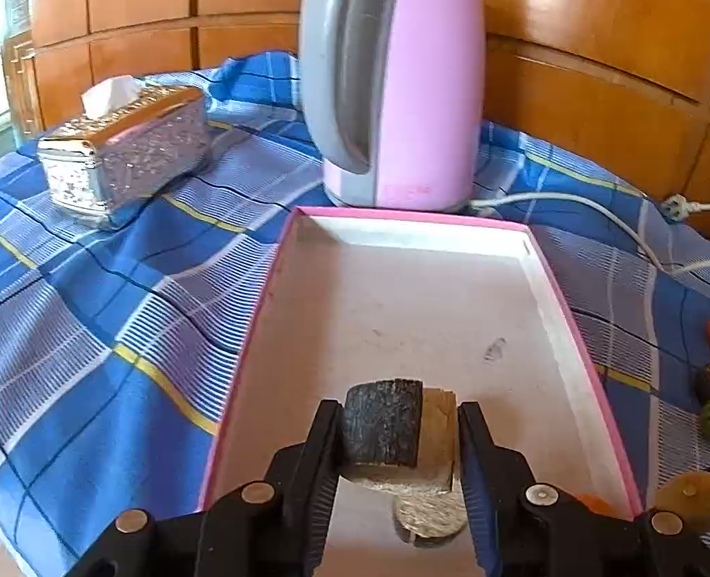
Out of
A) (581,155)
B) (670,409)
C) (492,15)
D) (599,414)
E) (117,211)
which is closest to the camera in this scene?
(599,414)

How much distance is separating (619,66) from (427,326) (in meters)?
0.390

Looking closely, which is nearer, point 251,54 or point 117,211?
point 117,211

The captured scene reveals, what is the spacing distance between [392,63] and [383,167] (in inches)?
3.33

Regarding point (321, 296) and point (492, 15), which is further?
point (492, 15)

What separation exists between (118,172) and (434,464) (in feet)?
1.232

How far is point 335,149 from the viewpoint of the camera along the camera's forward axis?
0.289m

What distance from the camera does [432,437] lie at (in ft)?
0.310

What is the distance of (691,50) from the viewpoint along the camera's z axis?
307 millimetres

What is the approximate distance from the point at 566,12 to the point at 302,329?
443 millimetres

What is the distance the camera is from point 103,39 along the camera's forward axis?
67.8 cm

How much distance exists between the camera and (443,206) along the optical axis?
1.158 feet

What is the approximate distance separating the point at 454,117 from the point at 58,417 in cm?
35.1

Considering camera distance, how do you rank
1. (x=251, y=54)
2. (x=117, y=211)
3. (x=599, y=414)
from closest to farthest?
(x=599, y=414), (x=117, y=211), (x=251, y=54)

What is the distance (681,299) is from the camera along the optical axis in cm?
29.6

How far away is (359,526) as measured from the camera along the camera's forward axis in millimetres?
168

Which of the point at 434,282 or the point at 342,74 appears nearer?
the point at 342,74

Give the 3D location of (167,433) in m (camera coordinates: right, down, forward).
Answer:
(-0.098, 0.073, 0.195)

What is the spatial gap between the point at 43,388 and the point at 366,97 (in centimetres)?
30.0

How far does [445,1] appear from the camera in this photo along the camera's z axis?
25.2 centimetres

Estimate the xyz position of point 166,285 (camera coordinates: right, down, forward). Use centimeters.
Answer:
(-13.3, -0.3, 27.9)

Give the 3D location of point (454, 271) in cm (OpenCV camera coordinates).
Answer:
(7.3, -1.3, 30.9)

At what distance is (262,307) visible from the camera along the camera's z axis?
0.246 meters
